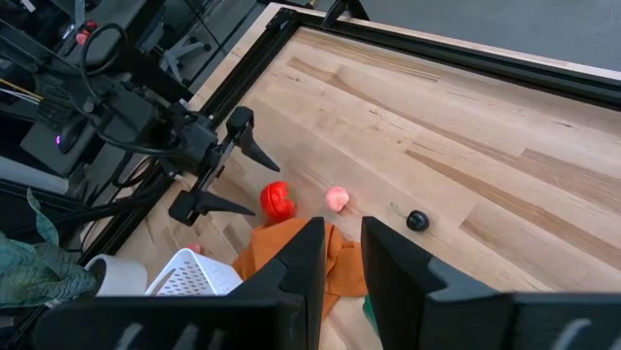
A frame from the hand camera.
Work out how far left or right the red tomato located at 277,204 is from the claw. I need it in centimetres.

6.7 left

Quick check: fingertips to the red tomato located at 277,204, along the approach axis, how far? I need it in centimetres. Digits only.

30.2

